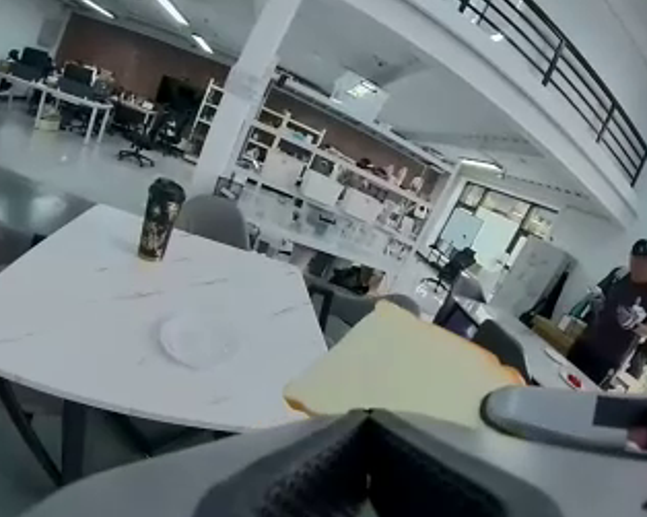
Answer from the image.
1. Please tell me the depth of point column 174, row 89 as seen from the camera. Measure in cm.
515.4
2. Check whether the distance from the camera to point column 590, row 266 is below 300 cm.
no
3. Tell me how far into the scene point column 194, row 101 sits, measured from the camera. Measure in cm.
532.3
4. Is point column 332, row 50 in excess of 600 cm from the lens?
no
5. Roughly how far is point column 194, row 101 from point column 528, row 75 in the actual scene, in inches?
213.0
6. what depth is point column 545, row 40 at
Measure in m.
2.522
